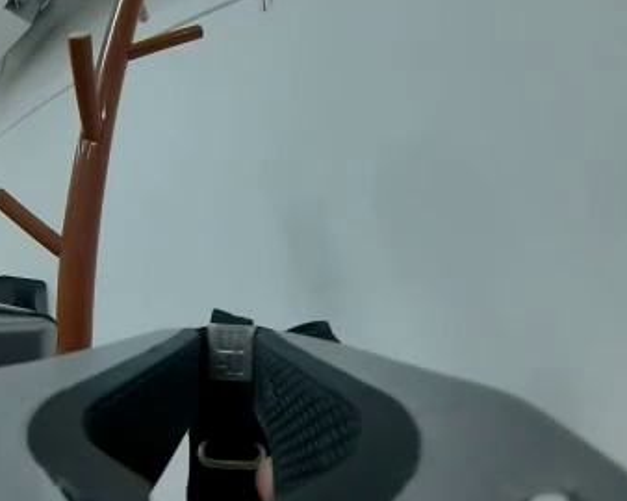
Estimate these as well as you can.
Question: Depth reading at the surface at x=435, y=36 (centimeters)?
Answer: 53.7 centimetres

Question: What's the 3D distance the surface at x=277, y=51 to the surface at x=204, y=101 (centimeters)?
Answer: 24.8 centimetres

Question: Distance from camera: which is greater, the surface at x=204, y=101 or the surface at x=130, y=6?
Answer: The surface at x=204, y=101

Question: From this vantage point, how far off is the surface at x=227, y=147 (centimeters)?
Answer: 64.3 centimetres

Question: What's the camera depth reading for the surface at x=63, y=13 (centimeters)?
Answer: 99.2 centimetres

